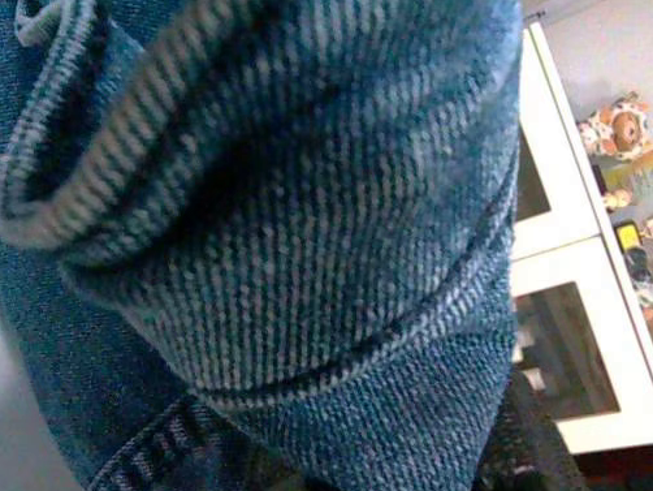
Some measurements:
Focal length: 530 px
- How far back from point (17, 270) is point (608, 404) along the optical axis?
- 28.6 inches
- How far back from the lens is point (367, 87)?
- 2.1 inches
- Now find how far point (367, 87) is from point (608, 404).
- 37.3 inches
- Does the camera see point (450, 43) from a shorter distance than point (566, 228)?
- Yep
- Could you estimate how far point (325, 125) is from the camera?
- 2.2 inches
